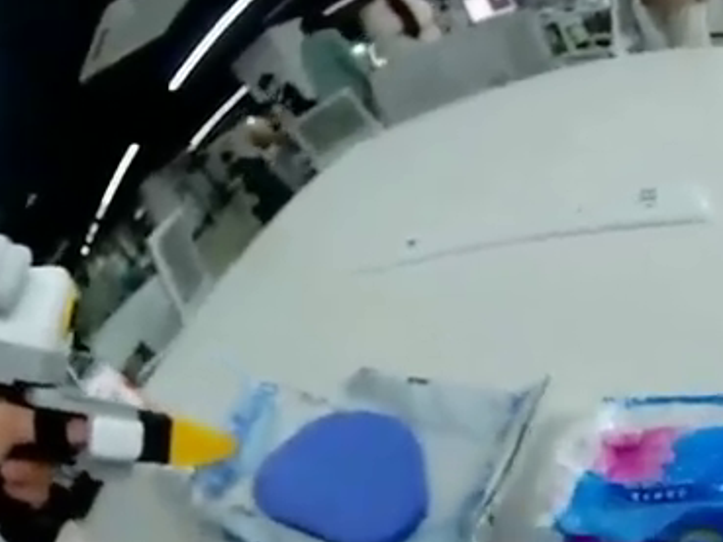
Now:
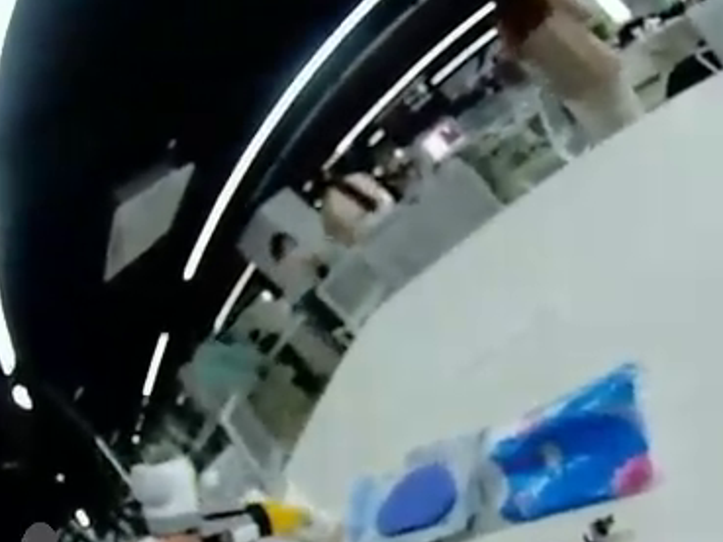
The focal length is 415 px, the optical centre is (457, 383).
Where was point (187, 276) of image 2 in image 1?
[172, 87]
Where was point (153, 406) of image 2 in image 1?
[109, 217]
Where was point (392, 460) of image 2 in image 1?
[317, 372]
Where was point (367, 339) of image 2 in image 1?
[338, 174]
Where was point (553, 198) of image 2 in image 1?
[645, 73]
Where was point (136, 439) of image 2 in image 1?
[85, 250]
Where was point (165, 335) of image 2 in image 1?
[135, 147]
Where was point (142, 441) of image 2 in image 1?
[91, 253]
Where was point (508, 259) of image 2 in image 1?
[570, 116]
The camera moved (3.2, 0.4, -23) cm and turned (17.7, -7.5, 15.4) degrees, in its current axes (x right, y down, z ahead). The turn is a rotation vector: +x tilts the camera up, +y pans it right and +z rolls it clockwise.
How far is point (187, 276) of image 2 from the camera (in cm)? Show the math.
In image 1: (172, 87)
Lens distortion: too large to triangulate
Depth ≈ 414.7 cm
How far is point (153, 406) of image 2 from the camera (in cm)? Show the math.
In image 1: (109, 217)
Lens distortion: too large to triangulate
Depth ≈ 422.2 cm
